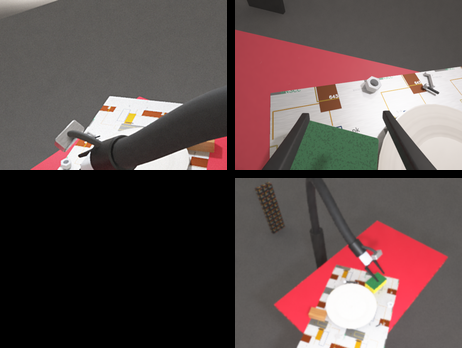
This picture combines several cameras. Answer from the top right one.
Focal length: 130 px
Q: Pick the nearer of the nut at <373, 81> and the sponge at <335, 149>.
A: the sponge
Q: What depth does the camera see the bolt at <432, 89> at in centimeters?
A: 27.0cm
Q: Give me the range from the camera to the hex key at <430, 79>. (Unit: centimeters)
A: 28.8cm
